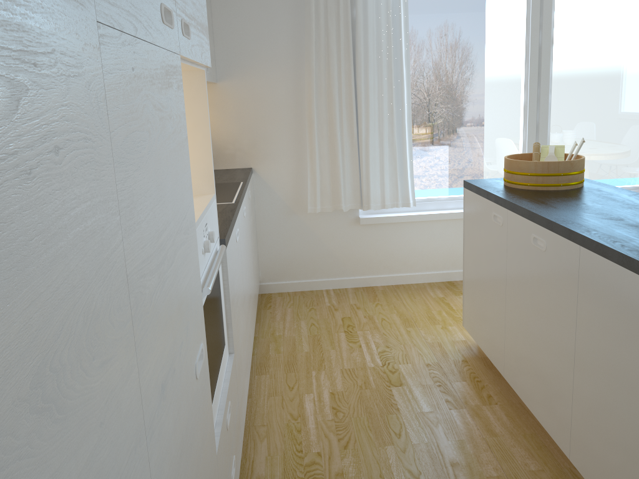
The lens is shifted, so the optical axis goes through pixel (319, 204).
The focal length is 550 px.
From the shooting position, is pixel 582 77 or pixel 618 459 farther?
pixel 582 77

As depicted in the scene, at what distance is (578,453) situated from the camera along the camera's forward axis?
1943mm

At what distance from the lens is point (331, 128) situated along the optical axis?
3850 millimetres

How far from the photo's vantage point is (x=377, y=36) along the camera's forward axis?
12.4ft

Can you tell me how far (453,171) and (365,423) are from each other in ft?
7.35

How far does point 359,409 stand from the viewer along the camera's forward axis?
2567 mm

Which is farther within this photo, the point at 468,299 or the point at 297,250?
the point at 297,250

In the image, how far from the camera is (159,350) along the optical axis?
0.92 metres

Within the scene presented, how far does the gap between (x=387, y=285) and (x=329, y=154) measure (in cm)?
110

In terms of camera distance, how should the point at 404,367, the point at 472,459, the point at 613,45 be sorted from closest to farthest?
the point at 472,459 < the point at 404,367 < the point at 613,45

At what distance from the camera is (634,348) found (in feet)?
5.20

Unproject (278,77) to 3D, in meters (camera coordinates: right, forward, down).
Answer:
(-0.29, 3.84, -0.89)

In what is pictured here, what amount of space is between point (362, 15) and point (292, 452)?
2.75m

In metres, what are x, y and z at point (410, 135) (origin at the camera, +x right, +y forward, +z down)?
(0.65, 3.95, -0.50)

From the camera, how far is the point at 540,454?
2.20 m

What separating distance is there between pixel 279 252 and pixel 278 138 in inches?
32.9

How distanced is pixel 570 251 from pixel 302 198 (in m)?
2.34

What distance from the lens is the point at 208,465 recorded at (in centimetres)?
135

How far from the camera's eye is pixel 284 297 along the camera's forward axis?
13.2 ft

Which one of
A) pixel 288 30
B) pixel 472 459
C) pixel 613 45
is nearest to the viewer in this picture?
pixel 472 459

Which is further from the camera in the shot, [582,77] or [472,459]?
[582,77]

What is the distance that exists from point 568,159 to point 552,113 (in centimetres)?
150

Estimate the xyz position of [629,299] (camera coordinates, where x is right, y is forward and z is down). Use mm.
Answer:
(897, 1596, 273)
